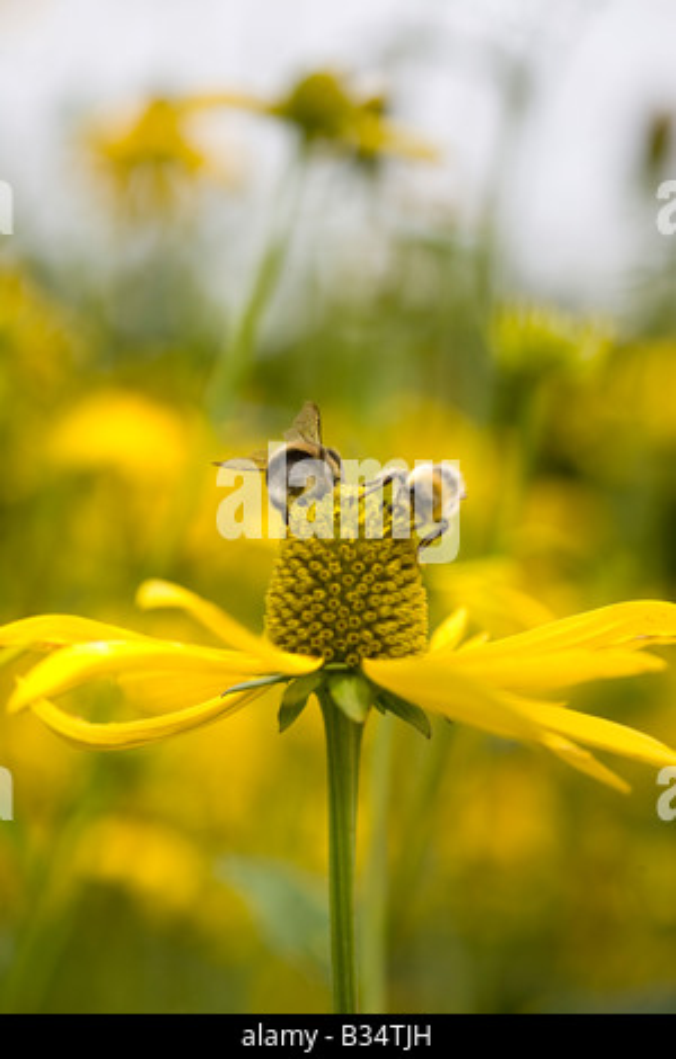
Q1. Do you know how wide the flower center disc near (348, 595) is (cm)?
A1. 2.5 centimeters

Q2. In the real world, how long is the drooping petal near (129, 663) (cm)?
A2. 3.8 centimeters

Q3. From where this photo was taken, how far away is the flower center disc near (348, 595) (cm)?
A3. 31.4 centimeters

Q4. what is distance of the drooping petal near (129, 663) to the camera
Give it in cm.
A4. 26.6 centimeters

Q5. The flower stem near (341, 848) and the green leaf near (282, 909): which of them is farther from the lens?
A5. The green leaf

